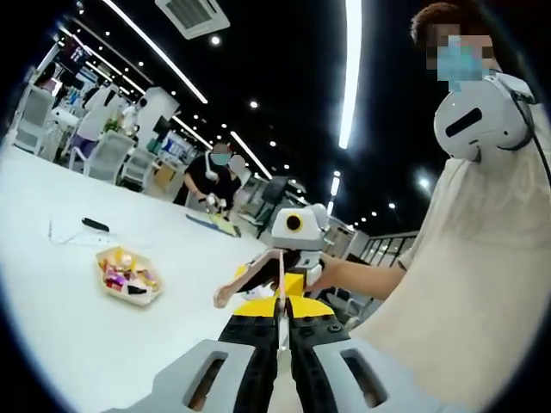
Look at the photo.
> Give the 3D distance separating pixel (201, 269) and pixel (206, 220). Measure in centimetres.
About 84 cm.
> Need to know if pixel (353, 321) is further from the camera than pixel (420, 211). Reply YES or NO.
NO.
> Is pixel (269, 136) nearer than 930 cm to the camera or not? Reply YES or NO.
YES.
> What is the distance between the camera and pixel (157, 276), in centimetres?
About 42 cm.
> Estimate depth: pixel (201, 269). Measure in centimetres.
About 68 cm.
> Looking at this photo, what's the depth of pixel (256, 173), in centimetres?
About 549 cm.
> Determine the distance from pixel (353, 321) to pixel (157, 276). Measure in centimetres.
About 182 cm.
